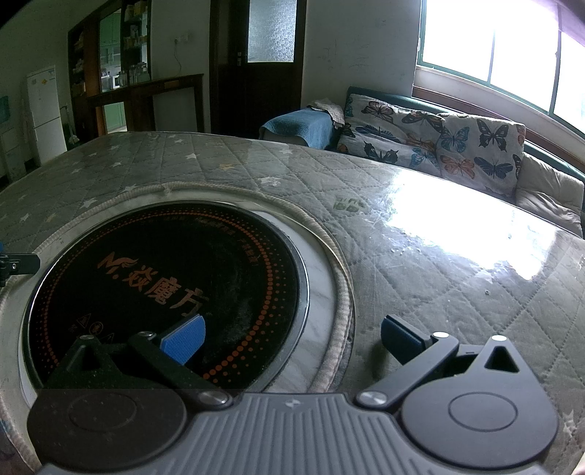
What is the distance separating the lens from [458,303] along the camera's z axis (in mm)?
176

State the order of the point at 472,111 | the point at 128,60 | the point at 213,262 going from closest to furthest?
the point at 213,262
the point at 472,111
the point at 128,60

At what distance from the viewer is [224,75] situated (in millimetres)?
2005

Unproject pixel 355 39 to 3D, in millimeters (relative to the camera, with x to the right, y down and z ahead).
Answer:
(427, -1449, 1391)

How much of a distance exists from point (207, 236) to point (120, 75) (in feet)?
8.78

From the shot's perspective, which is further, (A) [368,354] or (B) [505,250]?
(B) [505,250]

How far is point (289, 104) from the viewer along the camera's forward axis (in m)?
2.04

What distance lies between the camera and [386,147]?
134.5 centimetres

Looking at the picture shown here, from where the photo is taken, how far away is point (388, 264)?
0.21 metres

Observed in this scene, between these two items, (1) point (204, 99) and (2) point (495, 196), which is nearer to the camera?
(2) point (495, 196)

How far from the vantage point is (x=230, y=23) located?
174.1cm

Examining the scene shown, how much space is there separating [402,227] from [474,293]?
0.10 meters

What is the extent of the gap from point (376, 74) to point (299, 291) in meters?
1.88

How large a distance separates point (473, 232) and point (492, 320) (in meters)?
0.13

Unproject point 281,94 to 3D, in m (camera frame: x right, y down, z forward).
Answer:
(-0.093, -1.344, 2.030)

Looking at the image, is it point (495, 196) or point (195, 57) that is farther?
point (195, 57)

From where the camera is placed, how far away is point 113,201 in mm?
271

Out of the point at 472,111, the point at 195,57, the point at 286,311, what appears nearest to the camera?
the point at 286,311

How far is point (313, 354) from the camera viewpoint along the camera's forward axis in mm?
151

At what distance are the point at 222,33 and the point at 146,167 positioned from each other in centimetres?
227.8

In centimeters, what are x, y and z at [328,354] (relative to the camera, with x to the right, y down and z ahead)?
(2.1, 5.8, 14.8)

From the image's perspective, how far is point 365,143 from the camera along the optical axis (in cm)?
136.0

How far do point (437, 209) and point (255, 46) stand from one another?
8.282 ft
